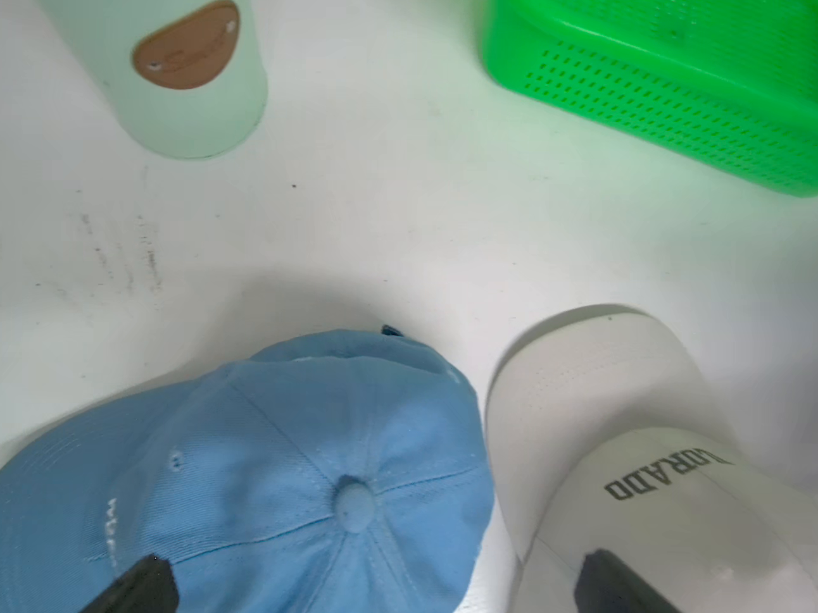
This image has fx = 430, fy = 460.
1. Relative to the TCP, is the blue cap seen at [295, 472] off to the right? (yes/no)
No.
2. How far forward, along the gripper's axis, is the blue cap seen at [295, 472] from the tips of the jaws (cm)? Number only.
6
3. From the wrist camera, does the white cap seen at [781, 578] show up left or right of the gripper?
right
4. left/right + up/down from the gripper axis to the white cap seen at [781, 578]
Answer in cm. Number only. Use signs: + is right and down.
(17, 8)
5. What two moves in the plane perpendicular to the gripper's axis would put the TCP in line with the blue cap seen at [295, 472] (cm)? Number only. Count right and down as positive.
(-3, 3)
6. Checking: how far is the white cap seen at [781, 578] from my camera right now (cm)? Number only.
18
